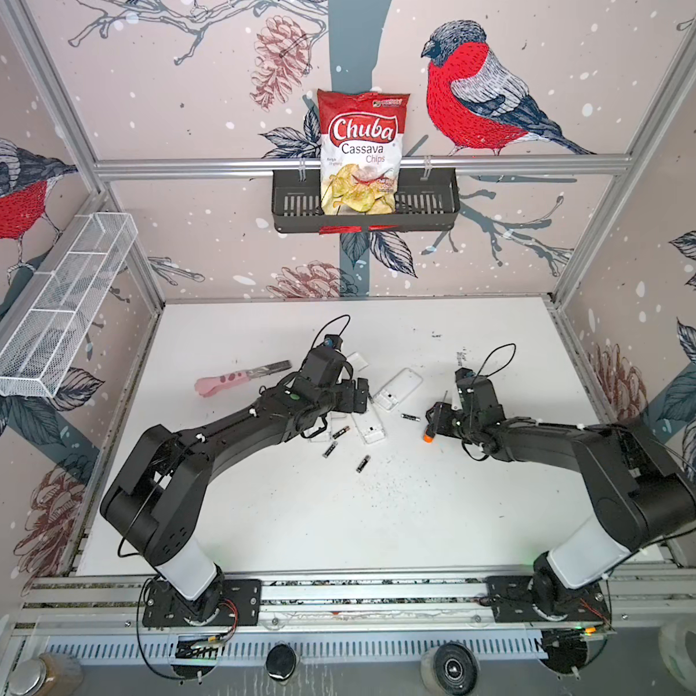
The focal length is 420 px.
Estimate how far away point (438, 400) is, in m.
1.015
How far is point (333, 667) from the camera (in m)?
0.689
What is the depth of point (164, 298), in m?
1.272
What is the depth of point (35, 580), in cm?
78.2
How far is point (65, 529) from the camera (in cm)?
86.4
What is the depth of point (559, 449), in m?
0.572
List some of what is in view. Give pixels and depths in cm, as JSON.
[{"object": "metal lidded jar", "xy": [46, 674], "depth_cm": 60.8}, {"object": "white wire mesh basket", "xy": [61, 303], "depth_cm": 80.0}, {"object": "Chuba cassava chips bag", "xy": [360, 163], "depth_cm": 86.2}, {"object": "aluminium base rail", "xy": [69, 602], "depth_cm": 75.9}]
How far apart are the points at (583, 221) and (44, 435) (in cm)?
132.0
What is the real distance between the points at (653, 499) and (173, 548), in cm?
54.0
